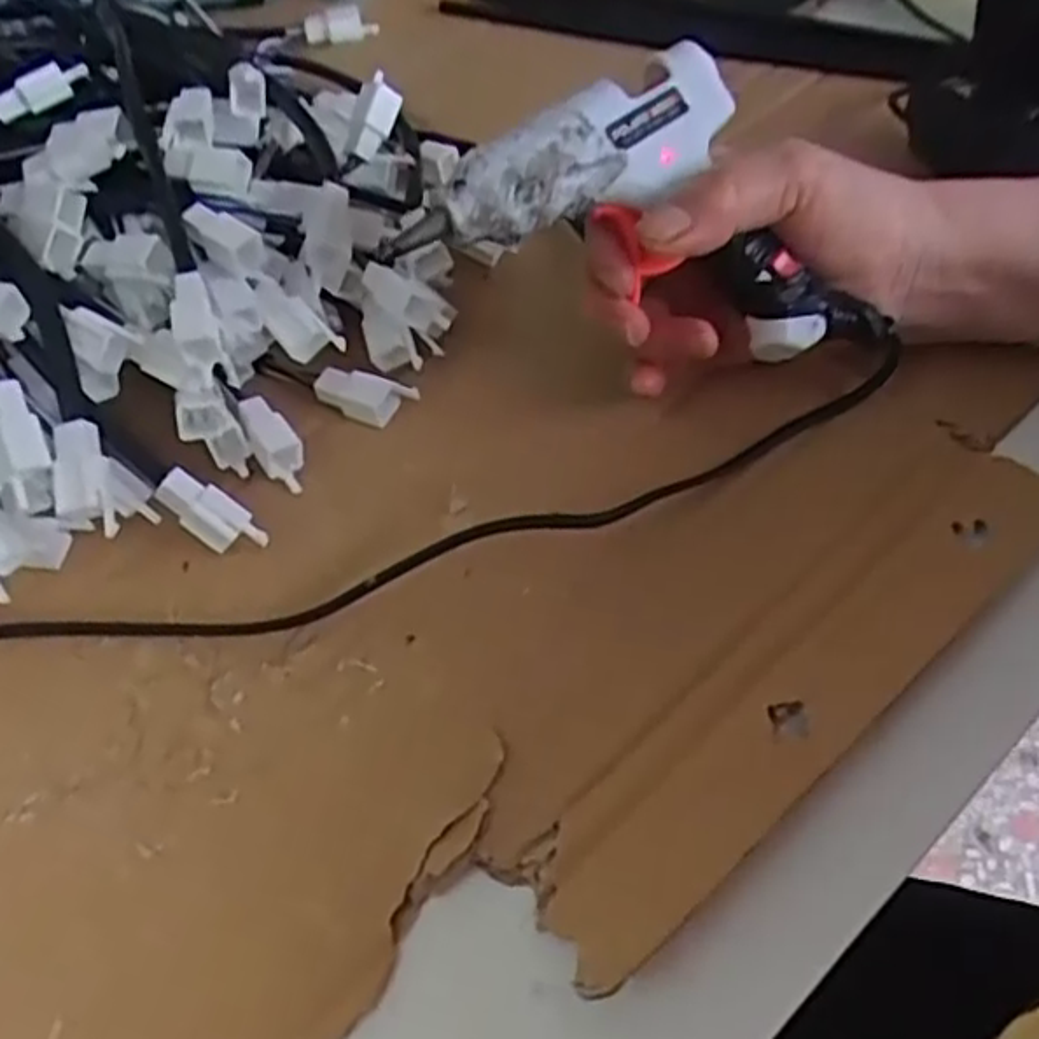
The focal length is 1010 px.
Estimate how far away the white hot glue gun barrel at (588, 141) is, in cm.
32.4
